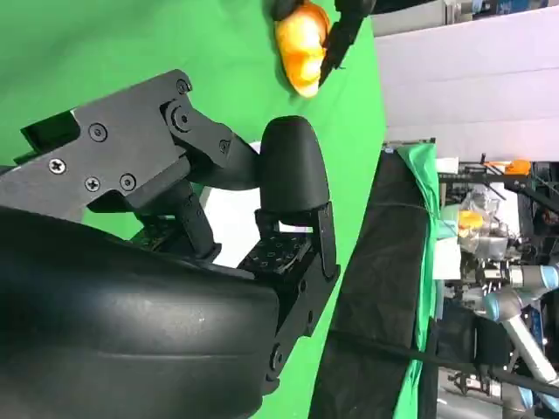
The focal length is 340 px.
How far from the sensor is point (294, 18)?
0.389 meters

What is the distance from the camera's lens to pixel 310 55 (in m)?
0.404

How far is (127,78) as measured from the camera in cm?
23.5
